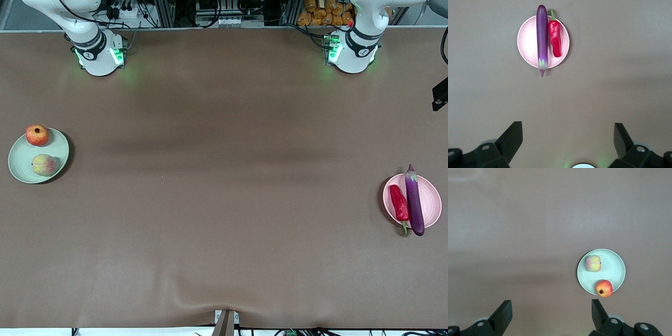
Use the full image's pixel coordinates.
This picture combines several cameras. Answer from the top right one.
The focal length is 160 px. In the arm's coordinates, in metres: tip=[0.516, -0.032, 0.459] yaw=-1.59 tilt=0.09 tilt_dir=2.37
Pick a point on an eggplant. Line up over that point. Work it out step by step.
Eggplant: at (541, 34)
Going straight down, the gripper lands at: (582, 70)
Error right in the picture ≈ -0.141 m
Error up in the picture ≈ 0.137 m
Picture right, in the arm's axes = (cos(yaw), sin(yaw)) = (cos(-1.59), sin(-1.59)) = (-0.019, -1.000)
Picture up, in the arm's axes = (-sin(yaw), cos(yaw)) = (1.000, -0.019)
Move = error right * picture right + error up * picture up = -0.141 * (-0.019, -1.000) + 0.137 * (1.000, -0.019) = (0.140, 0.138) m
Goal = tip + move = (0.516, -0.032) + (0.140, 0.138) = (0.656, 0.106) m
Length of the move = sqrt(0.140^2 + 0.138^2) = 0.197 m
Lined up already (within 0.02 m)? 0.197 >= 0.02, so no
